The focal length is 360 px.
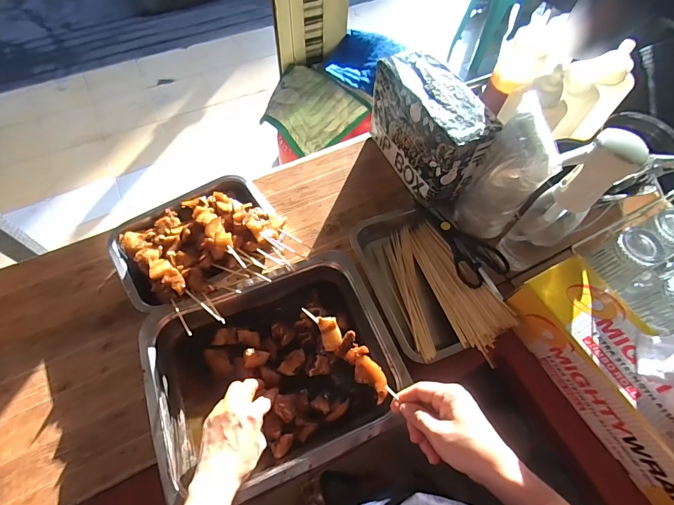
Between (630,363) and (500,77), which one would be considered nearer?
(630,363)

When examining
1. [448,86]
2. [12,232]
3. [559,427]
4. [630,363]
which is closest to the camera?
[630,363]

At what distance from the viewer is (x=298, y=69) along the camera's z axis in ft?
4.64

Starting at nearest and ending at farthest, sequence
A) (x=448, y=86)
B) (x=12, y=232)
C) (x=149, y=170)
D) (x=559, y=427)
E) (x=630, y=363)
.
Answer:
(x=630, y=363) → (x=559, y=427) → (x=448, y=86) → (x=12, y=232) → (x=149, y=170)

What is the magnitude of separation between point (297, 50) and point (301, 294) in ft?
3.90

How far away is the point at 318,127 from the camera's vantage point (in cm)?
137.9

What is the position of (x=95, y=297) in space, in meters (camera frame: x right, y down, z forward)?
(-0.404, 0.076, 0.610)

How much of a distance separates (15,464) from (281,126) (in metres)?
1.14

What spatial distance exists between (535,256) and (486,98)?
32.2cm

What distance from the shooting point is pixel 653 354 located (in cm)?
46.7

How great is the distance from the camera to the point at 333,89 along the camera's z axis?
1.33 meters

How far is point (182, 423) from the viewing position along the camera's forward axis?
1.640 feet

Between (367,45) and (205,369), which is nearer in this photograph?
(205,369)

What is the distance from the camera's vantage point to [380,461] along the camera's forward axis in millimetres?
1201

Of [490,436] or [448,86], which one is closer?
[490,436]

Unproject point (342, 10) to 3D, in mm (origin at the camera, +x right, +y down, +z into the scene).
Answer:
(20, -942, 1415)

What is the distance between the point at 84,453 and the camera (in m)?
0.49

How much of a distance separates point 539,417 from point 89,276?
29.90 inches

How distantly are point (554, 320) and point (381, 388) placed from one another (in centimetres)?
26.7

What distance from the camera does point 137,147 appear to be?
2.15m

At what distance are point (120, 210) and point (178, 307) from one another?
1595 mm

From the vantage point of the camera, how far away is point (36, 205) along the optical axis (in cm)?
182.9

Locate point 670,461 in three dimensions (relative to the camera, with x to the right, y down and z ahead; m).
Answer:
(0.396, 0.248, 0.433)
